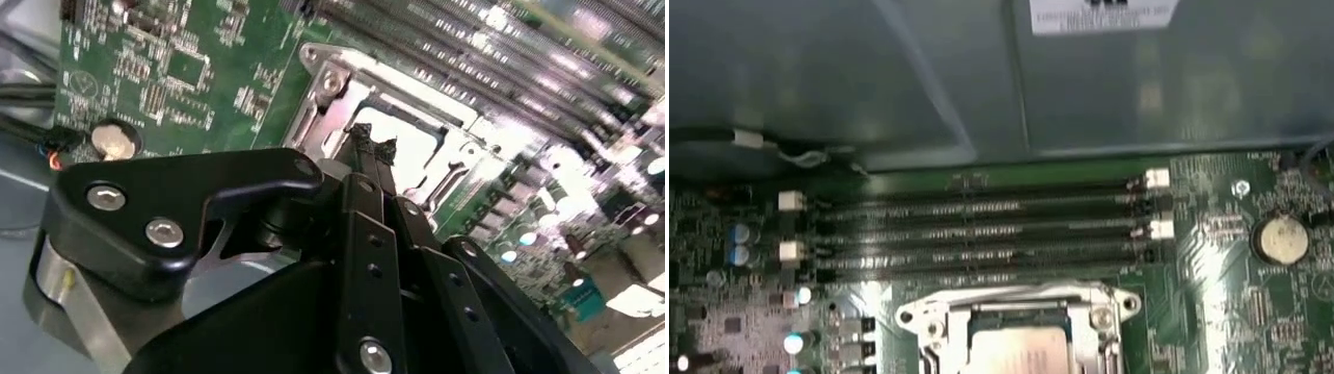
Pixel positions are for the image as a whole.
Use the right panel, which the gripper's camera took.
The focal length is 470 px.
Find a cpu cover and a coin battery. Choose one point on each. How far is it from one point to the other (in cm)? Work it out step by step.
Cpu cover: pixel (1012, 302), depth ≈ 19.4 cm
Coin battery: pixel (1282, 237), depth ≈ 19.5 cm
Difference in the image plane ≈ 11.6 cm
Depth difference = 19.5 - 19.4 = 0.1 cm
Total distance = sqrt(difference in the image plane^2 + depth difference^2) = sqrt(11.6^2 + 0.1^2) = 11.6 cm
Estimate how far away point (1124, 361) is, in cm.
19.5
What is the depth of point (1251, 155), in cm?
20.4
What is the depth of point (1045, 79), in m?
0.127
